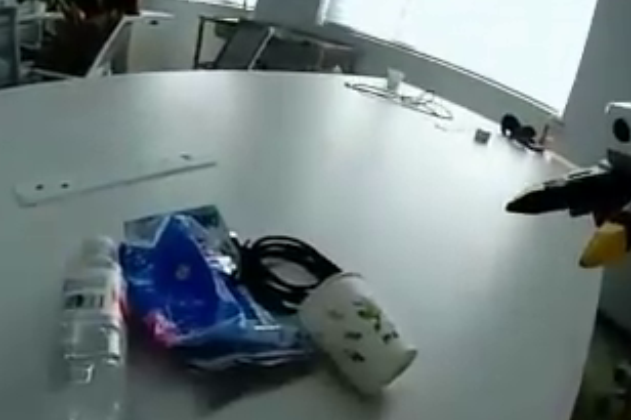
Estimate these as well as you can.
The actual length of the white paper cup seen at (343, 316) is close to 9.2 centimetres.
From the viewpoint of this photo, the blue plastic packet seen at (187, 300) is 33.6 centimetres away.
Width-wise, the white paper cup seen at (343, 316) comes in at 5.3 centimetres.
